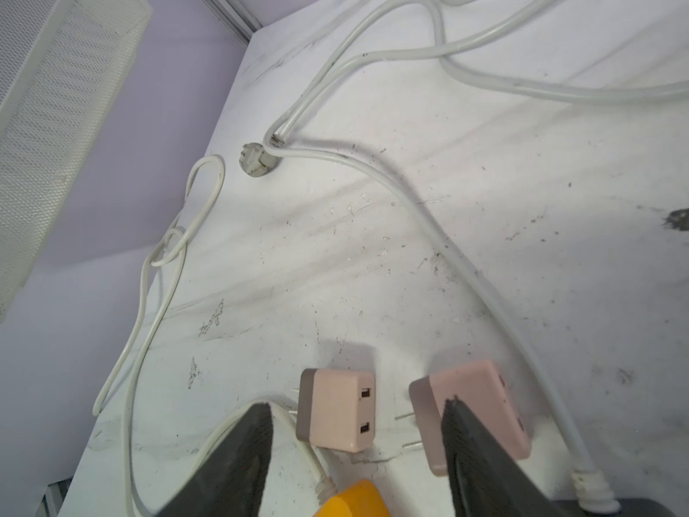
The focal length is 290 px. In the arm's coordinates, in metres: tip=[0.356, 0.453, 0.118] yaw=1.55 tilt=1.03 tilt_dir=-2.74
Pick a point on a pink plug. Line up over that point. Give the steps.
Pink plug: at (482, 387)
Going straight down, the gripper lands at: (429, 406)
Gap right in the image ~ 0.027 m
Gap up in the image ~ 0.008 m
Image right, in the arm's axes = (cos(yaw), sin(yaw)) = (cos(1.55), sin(1.55)) = (0.021, 1.000)
Image up, in the arm's axes = (-sin(yaw), cos(yaw)) = (-1.000, 0.021)
Move = gap right * image right + gap up * image up = 0.027 * (0.021, 1.000) + 0.008 * (-1.000, 0.021) = (-0.007, 0.027) m
New position = tip + move = (0.356, 0.453) + (-0.007, 0.027) = (0.349, 0.480) m
Length of the move = sqrt((-0.007)**2 + 0.027**2) = 0.028 m
Lined up before moving (within 0.02 m)? 0.028 >= 0.02, so no
